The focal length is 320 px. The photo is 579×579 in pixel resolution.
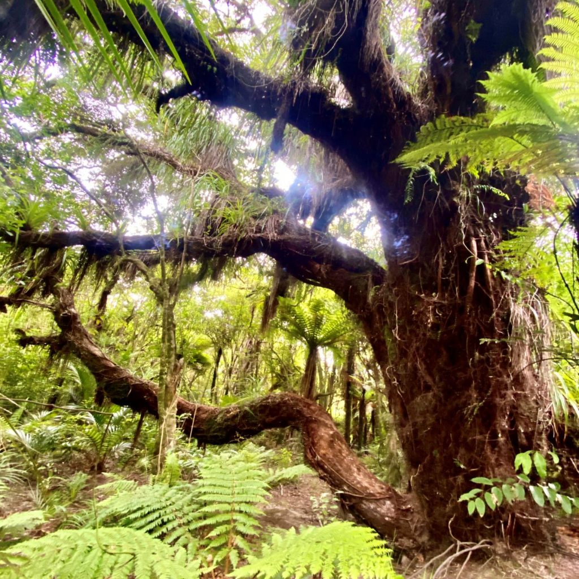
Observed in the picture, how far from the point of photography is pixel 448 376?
6.63ft

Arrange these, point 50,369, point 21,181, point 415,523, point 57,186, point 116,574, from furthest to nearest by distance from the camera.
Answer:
point 50,369, point 57,186, point 21,181, point 415,523, point 116,574

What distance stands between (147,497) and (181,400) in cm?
172

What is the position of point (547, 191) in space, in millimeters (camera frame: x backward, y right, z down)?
(-2137, 1740, -661)

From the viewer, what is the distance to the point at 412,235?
94.7 inches

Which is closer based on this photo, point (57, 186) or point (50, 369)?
point (57, 186)

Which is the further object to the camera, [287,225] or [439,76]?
[287,225]

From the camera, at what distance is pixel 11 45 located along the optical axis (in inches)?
75.4

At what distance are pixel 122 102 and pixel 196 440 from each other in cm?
399

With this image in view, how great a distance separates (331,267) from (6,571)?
272 cm

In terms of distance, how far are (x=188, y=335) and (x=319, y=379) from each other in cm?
294

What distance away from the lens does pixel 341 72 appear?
2.31m

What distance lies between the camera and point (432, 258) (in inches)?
88.9

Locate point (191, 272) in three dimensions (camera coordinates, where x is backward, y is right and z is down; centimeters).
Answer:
(-404, -125, -22)

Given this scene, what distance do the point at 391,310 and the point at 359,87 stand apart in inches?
66.2

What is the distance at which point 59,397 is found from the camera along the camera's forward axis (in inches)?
222

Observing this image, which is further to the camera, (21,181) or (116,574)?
(21,181)

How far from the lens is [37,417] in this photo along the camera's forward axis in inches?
161

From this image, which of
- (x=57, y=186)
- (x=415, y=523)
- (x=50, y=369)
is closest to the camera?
(x=415, y=523)

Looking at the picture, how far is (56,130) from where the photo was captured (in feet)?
11.2

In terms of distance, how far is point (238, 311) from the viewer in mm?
6828

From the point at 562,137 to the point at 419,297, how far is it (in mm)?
1309

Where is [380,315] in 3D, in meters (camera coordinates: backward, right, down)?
(-2.60, 0.75, 0.22)
